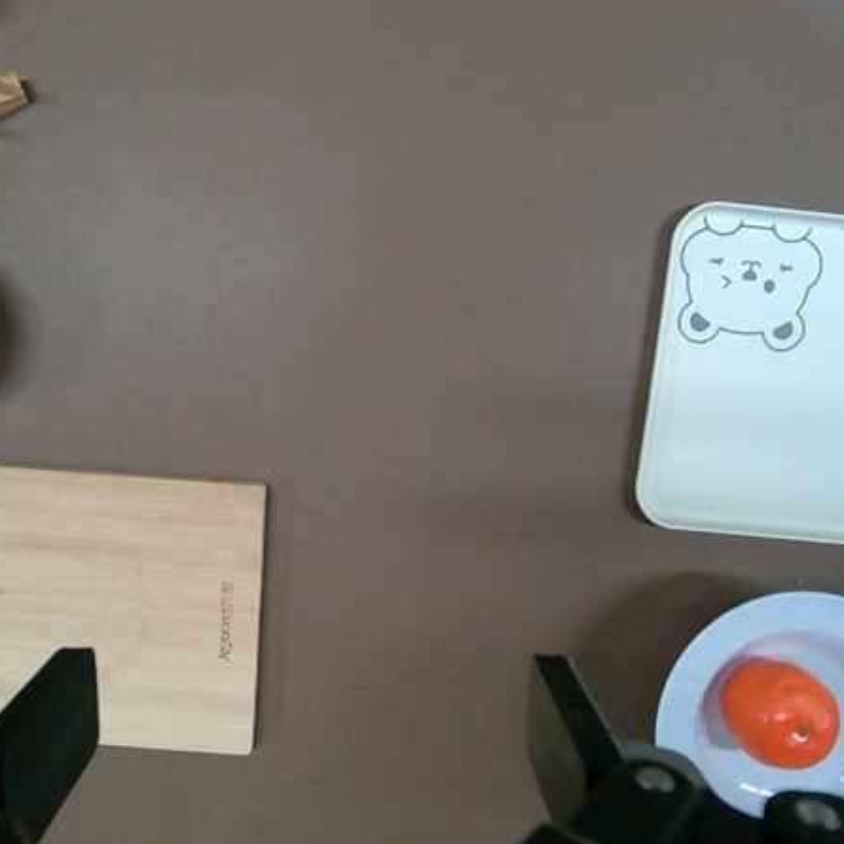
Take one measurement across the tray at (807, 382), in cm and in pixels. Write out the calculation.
True size ≈ 26.7 cm
Edge pixels: (797, 538), (826, 215)
Apparent size = √((826 - 797)² + (538 - 215)²) = 324 px
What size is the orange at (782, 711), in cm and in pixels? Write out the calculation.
True size ≈ 8.2 cm
Edge pixels: (744, 750), (815, 679)
Apparent size = √((815 - 744)² + (750 - 679)²) = 100 px
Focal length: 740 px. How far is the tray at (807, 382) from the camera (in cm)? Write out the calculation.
Distance from the camera = focal length × true size / apparent size = 740 × 26.7 / 324 = 61.0 cm
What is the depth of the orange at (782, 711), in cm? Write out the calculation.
Distance from the camera = focal length × true size / apparent size = 740 × 8.2 / 100 = 60.7 cm
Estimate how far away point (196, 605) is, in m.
0.617
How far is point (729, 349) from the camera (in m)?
0.599
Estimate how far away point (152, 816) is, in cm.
65.3
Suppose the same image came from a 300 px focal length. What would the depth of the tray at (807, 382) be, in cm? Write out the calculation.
Distance from the camera = focal length × true size / apparent size = 300 × 26.7 / 324 = 24.7 cm
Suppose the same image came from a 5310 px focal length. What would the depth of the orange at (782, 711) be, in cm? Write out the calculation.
Distance from the camera = focal length × true size / apparent size = 5310 × 8.2 / 100 = 435.4 cm
